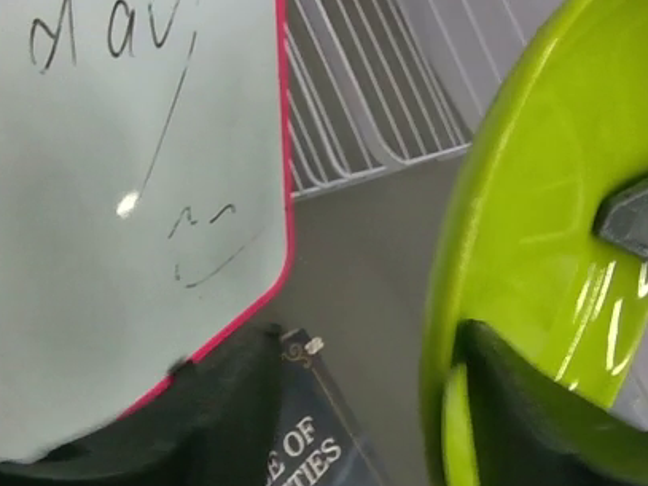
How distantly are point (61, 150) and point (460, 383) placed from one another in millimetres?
174

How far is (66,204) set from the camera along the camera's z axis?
0.755 feet

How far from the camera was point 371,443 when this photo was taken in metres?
0.39

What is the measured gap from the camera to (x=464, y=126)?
67.7 cm

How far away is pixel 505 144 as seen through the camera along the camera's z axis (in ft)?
0.40

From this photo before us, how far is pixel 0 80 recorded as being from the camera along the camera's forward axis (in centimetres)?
19.8

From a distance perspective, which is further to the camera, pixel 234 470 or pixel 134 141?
pixel 134 141

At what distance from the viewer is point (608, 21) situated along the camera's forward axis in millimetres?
153

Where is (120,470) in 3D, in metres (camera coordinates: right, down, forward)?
(-0.020, 0.023, 0.063)

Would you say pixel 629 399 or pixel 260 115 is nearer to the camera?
pixel 260 115

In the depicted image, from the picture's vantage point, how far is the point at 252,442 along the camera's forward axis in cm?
8.8

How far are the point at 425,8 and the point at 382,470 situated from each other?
52.0 centimetres

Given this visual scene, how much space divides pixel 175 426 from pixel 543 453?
48mm

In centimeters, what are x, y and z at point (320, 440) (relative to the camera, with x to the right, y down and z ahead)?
(-0.2, 11.7, 36.6)

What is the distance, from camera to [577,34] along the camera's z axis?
5.85 inches

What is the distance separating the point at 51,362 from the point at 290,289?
189 mm

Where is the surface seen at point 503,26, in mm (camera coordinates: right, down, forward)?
(203, -243, 690)

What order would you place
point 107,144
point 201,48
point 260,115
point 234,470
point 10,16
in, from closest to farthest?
point 234,470 → point 10,16 → point 107,144 → point 201,48 → point 260,115

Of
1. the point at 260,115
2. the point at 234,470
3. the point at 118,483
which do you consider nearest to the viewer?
the point at 118,483

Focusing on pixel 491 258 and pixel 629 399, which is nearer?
pixel 491 258

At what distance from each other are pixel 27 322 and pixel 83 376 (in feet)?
0.13

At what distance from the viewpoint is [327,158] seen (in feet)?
1.60

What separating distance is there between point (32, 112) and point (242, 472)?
16.9 cm
